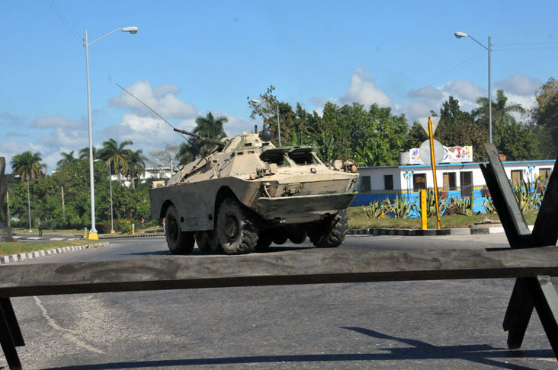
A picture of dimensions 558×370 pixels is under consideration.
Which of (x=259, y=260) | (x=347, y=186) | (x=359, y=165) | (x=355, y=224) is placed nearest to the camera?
(x=259, y=260)

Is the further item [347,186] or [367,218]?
[367,218]

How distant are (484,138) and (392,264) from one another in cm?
6465

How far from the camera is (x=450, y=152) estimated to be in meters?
38.0

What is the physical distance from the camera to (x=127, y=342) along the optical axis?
5160 millimetres

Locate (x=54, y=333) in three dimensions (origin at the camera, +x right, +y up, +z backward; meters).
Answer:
(-1.75, -1.16, -5.75)

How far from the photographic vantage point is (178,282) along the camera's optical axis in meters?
3.33

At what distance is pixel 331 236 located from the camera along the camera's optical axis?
44.9ft

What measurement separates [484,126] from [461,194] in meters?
41.6

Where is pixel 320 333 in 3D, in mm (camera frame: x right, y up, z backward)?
(288, -1029, -5129)

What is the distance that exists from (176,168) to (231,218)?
3715 millimetres

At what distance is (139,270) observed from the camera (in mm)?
3369

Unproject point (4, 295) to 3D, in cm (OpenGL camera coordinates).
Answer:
(-128, -52, -344)

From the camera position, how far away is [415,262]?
337 cm

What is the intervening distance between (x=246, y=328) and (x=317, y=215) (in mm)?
7319

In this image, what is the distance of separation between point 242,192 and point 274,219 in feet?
2.85

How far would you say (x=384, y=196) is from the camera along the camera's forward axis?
3606cm

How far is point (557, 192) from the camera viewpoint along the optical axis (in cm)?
350

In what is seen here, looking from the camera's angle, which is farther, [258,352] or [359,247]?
[359,247]

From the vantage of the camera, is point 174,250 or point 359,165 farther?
point 359,165

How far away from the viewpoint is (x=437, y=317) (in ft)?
18.7

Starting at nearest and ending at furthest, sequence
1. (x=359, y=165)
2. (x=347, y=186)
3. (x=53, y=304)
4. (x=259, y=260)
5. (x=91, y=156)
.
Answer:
(x=259, y=260)
(x=53, y=304)
(x=347, y=186)
(x=91, y=156)
(x=359, y=165)

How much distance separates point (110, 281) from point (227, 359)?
4.05 feet
